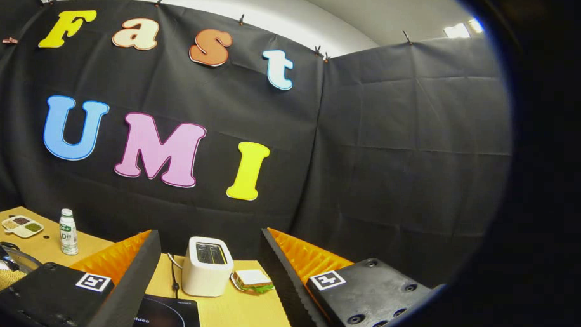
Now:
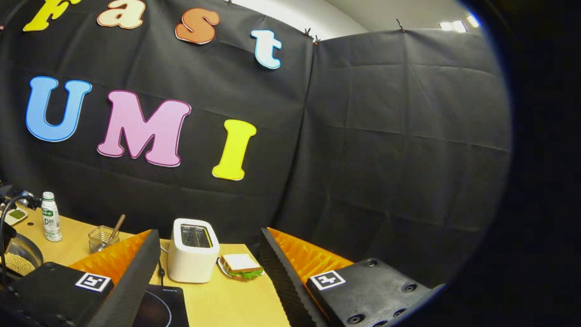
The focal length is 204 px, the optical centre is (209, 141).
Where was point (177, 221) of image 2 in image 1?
[192, 240]
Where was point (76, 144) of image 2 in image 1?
[94, 164]
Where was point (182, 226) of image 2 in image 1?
[197, 244]
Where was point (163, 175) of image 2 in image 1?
[179, 195]
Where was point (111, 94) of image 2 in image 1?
[128, 116]
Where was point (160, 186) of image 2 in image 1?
[176, 206]
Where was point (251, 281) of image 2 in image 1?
[262, 295]
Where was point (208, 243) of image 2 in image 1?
[223, 260]
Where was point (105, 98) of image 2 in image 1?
[122, 119]
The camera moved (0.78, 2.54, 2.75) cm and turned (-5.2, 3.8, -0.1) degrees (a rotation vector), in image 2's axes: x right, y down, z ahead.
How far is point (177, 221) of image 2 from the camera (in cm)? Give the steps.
Match in image 1: (192, 240)
Lens distortion: too large to triangulate
Depth ~ 61.1 cm
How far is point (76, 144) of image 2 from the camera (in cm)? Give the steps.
Match in image 1: (94, 164)
Lens distortion: too large to triangulate
Depth ~ 76.2 cm
